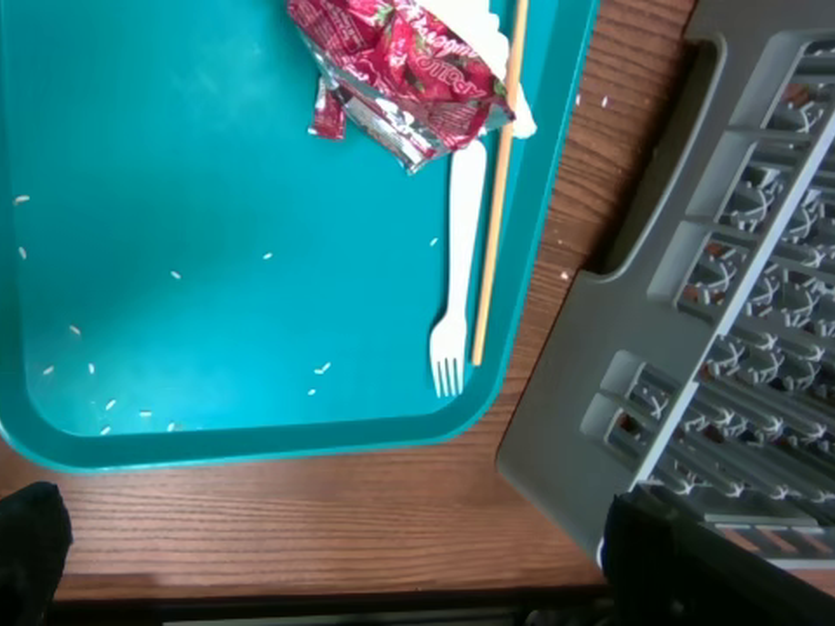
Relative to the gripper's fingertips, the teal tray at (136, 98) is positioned 92mm left, 48mm up and 205mm forward.
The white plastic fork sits 281mm from the gripper's fingertips.
